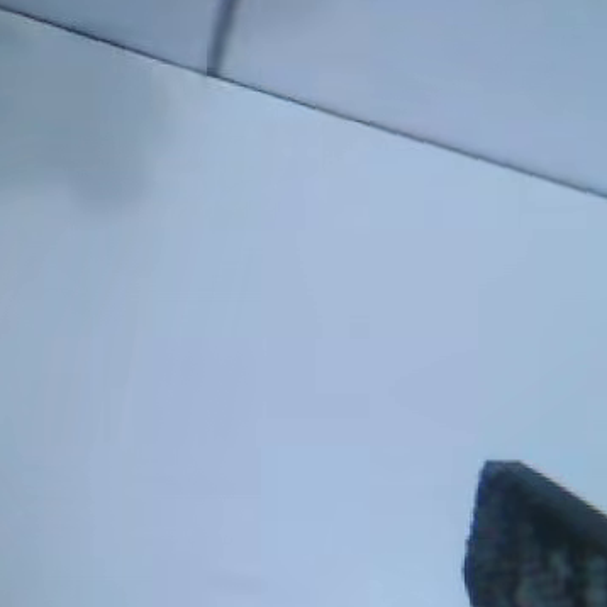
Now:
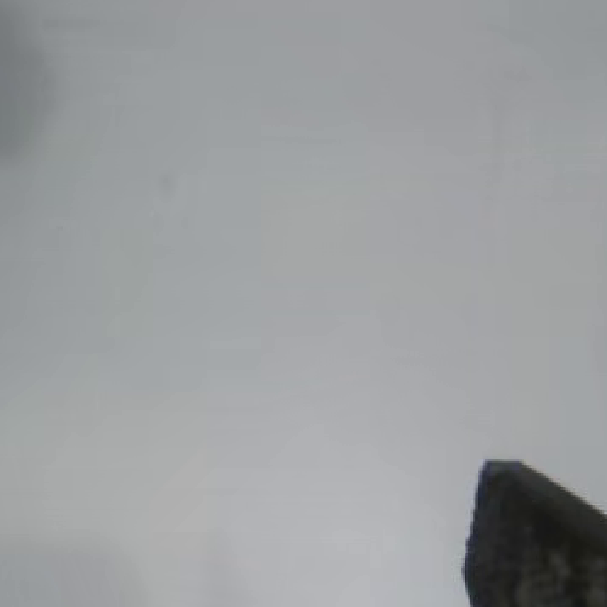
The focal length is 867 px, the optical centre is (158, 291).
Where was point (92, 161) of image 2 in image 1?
out of view
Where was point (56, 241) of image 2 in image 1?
out of view
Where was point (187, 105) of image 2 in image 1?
out of view
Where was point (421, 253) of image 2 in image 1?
out of view
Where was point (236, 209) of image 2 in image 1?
out of view
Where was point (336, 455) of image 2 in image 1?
out of view
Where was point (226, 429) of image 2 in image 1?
out of view
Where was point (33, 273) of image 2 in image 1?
out of view
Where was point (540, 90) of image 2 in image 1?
out of view
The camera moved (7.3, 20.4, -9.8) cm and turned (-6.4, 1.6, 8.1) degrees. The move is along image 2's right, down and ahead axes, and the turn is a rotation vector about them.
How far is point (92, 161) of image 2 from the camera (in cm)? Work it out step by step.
Match in image 1: out of view, so can't triangulate
Depth by eye: about 38.6 cm
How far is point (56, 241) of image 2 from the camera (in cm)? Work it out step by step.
Match in image 1: out of view, so can't triangulate
Depth by eye: about 38.4 cm
